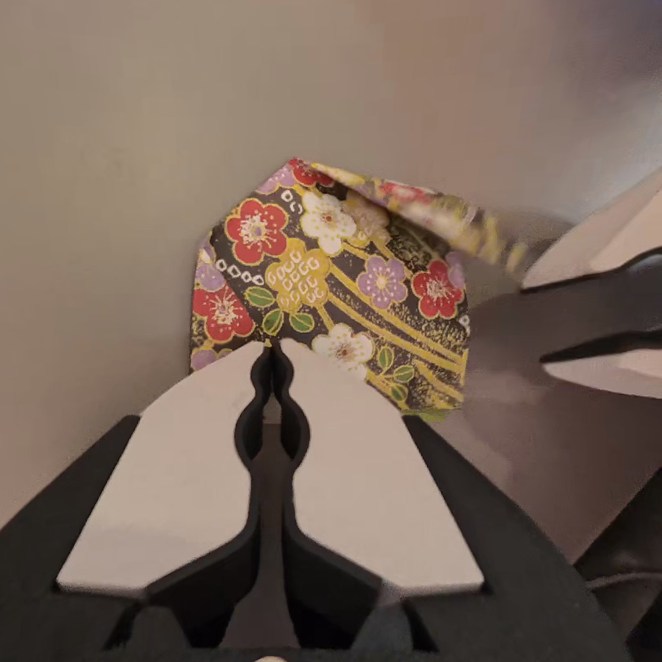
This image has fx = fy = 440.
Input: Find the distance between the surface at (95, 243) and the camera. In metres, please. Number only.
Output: 0.126
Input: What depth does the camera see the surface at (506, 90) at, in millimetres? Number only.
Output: 209
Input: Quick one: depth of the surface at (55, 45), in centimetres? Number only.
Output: 12.8
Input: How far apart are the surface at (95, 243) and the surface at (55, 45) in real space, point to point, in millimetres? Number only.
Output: 57
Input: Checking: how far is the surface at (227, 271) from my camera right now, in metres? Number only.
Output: 0.141
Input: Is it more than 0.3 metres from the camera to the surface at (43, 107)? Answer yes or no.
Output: No
